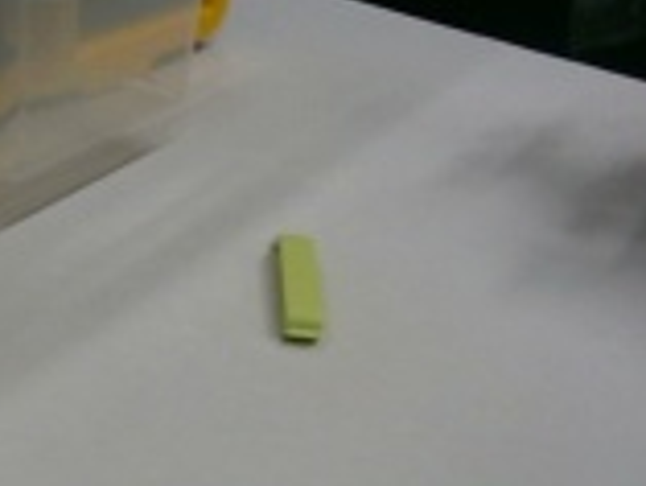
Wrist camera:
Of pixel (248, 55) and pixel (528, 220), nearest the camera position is pixel (528, 220).
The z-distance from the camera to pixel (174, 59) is 0.37 m.
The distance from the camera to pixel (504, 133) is 0.49 m.
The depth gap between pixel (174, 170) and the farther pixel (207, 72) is 0.11 m.
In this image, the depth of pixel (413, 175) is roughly 0.43 m.
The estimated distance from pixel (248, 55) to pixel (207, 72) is 0.04 m.
